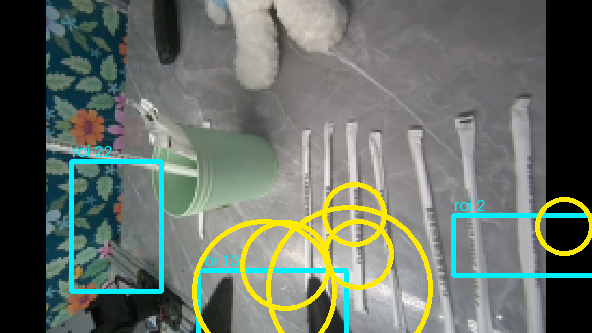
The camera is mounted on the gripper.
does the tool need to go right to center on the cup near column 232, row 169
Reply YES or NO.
NO

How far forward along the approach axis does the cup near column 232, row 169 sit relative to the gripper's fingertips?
Roughly 19.9 cm

